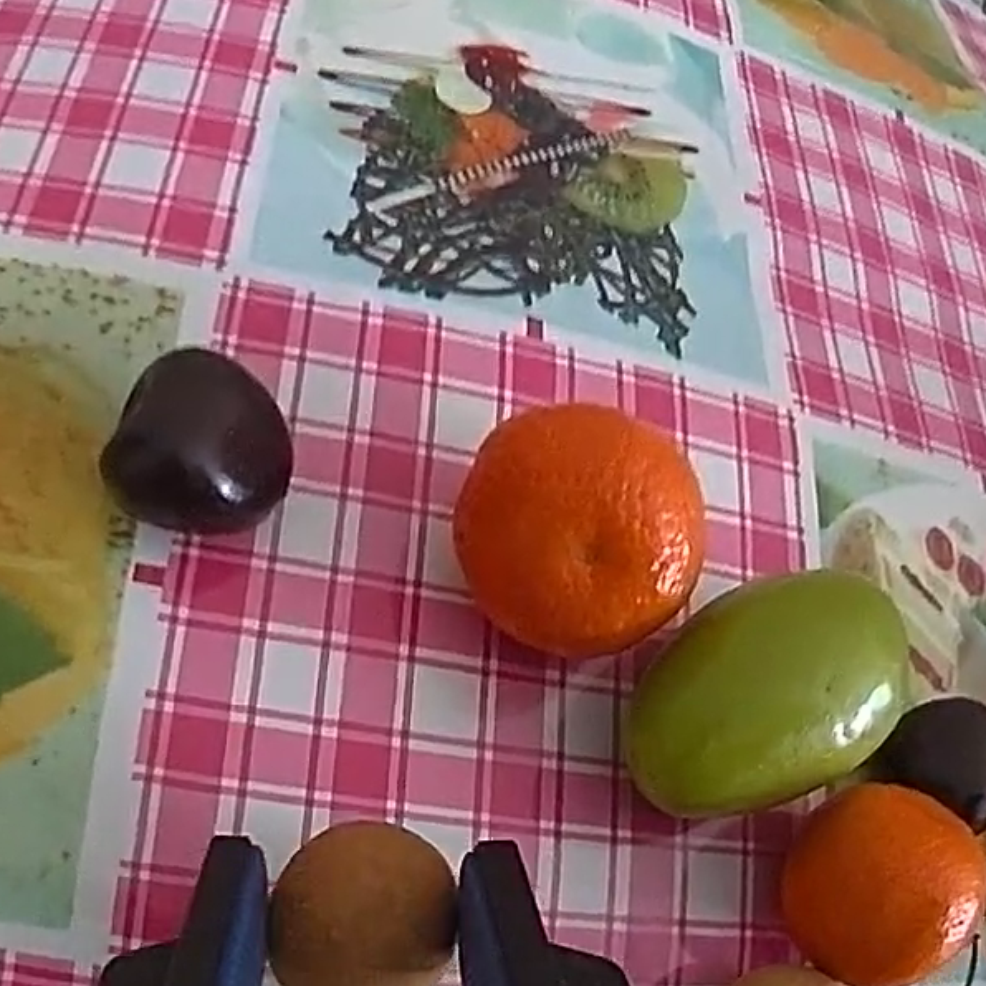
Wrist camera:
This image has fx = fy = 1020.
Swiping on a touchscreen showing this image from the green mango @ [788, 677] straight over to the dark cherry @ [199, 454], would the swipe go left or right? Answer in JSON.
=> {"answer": "left"}
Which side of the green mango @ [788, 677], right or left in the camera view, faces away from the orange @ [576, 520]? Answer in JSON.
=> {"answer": "right"}
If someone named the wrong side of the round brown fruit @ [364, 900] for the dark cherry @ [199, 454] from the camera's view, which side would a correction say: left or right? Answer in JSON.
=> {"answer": "left"}
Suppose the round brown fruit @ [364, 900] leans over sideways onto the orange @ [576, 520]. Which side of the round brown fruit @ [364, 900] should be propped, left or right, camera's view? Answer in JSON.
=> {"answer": "right"}
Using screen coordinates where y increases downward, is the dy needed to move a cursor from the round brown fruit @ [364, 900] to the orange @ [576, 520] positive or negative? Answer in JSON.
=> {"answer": "negative"}
